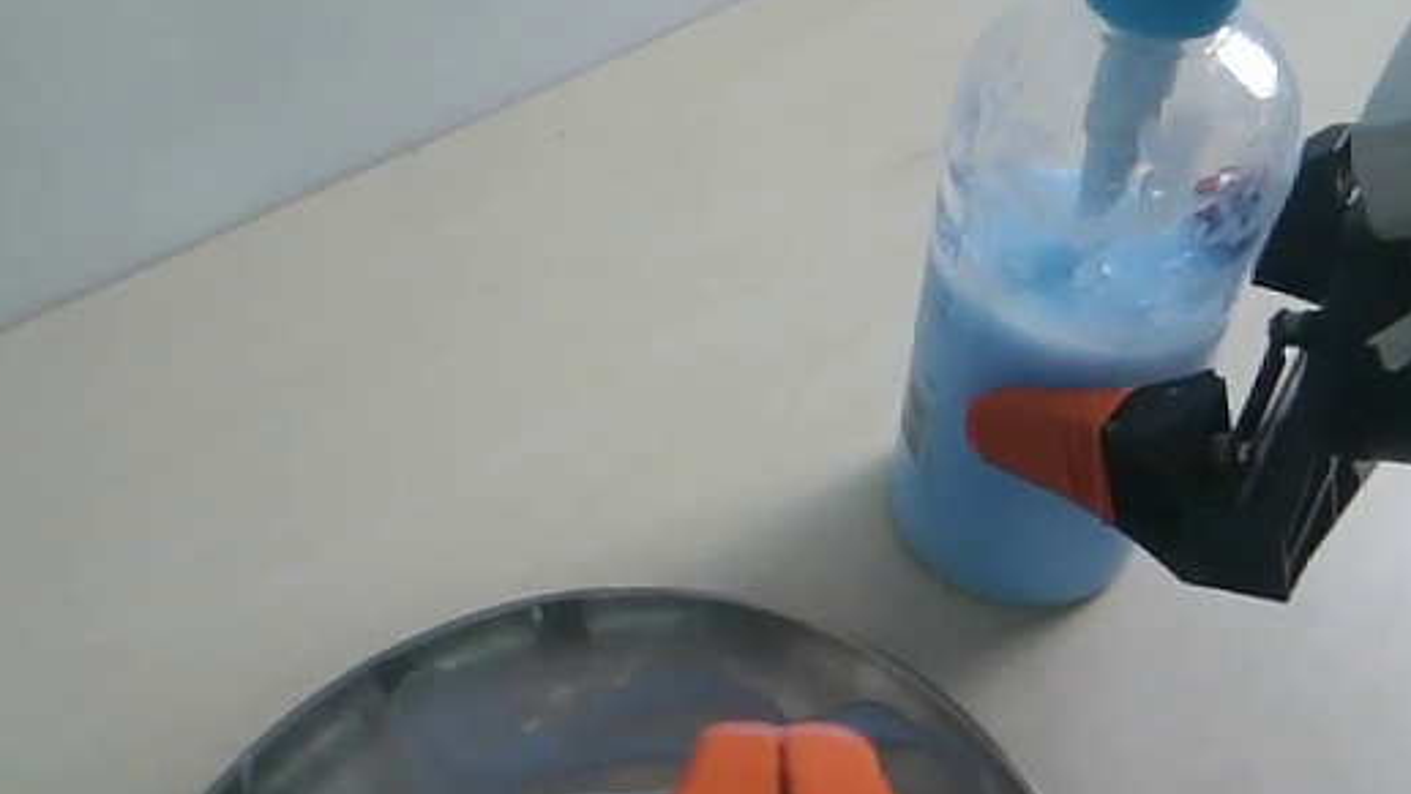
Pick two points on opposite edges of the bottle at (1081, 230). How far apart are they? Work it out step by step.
Real span ≈ 7.7 cm
Endpoints: (944, 173), (1238, 297)
Span in pixels = √((1238 − 944)² + (297 − 173)²) = 319 px
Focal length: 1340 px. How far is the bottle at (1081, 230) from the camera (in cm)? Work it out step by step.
Distance from the camera = focal length × real span ÷ span in pixels = 1340 × 7.7 ÷ 319 = 32.3 cm
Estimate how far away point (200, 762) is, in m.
0.399
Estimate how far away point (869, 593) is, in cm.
44.0
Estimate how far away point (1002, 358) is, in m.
0.347
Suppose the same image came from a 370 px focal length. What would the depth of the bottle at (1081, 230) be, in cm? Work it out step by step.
Distance from the camera = focal length × real span ÷ span in pixels = 370 × 7.7 ÷ 319 = 8.9 cm
